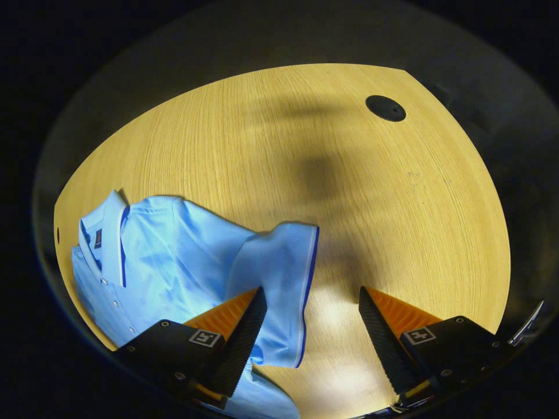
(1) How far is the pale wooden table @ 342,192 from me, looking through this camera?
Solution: Estimated at 15.2 centimeters.
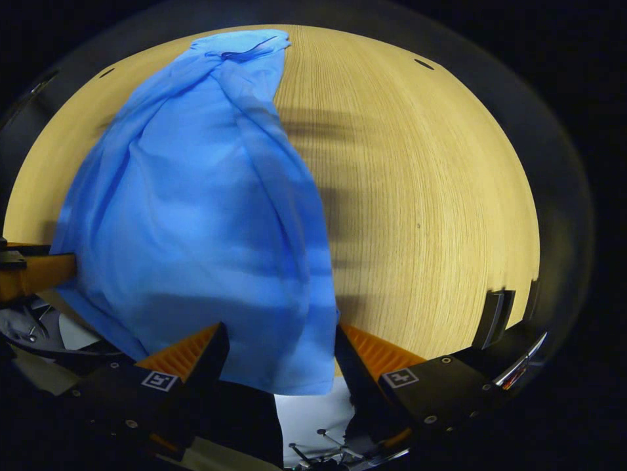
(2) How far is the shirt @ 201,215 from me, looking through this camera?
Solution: Estimated at 12.5 centimeters.
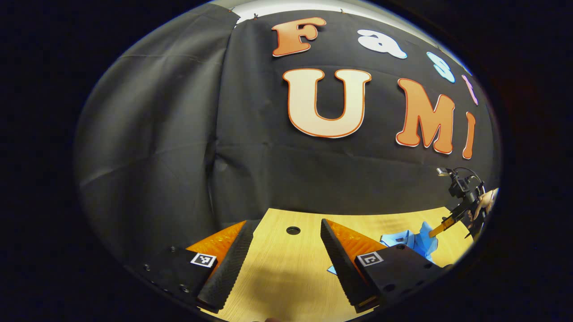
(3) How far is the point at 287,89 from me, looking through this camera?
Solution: Estimated at 51.4 centimeters.
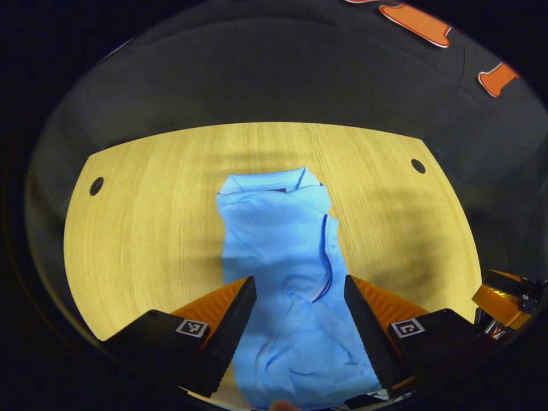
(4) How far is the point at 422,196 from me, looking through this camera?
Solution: Estimated at 33.0 centimeters.
